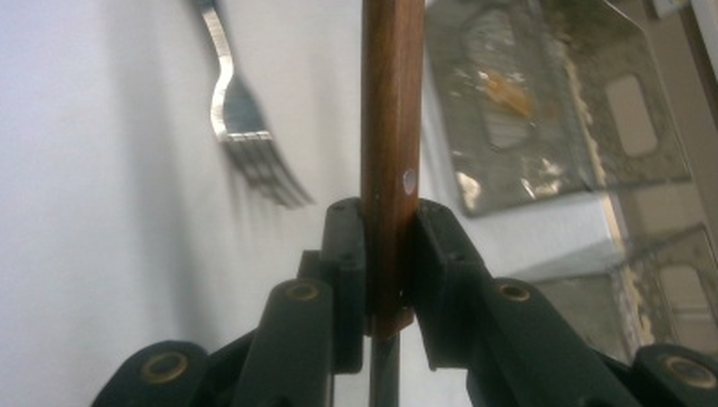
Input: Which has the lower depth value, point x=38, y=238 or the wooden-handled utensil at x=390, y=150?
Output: The wooden-handled utensil at x=390, y=150
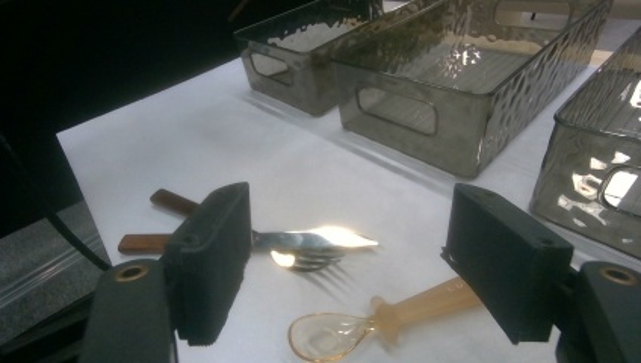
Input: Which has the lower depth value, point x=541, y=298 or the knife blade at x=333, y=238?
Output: Point x=541, y=298
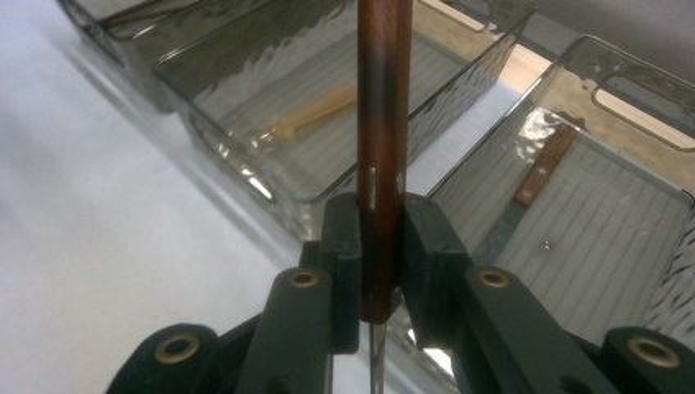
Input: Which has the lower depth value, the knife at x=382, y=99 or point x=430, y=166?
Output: The knife at x=382, y=99
